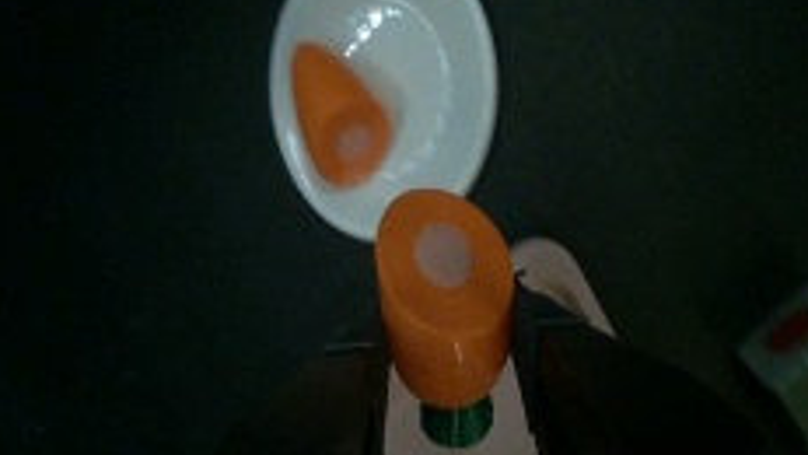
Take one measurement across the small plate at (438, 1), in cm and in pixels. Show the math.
True size ~ 11.2 cm
Edges: (274, 128), (486, 22)
Size in the image = sqrt((486 - 274)**2 + (128 - 22)**2) = 237 px
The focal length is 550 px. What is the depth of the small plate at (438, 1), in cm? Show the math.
Distance = focal length * true size / size in the image = 550 * 11.2 / 237 = 26.0 cm
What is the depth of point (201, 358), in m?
0.301
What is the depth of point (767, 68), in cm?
25.0
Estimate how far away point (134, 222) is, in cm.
30.1
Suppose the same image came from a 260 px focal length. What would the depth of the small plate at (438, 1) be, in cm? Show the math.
Distance = focal length * true size / size in the image = 260 * 11.2 / 237 = 12.3 cm
